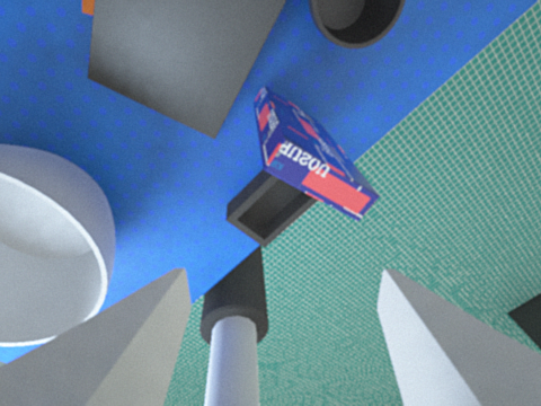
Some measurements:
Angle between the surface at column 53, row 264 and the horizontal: 62°
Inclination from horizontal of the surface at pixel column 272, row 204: 0°
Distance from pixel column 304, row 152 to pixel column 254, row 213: 7.5 inches
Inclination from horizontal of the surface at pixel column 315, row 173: 0°
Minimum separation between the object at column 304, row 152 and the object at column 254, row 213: 0.8 inches
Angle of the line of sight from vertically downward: 30°
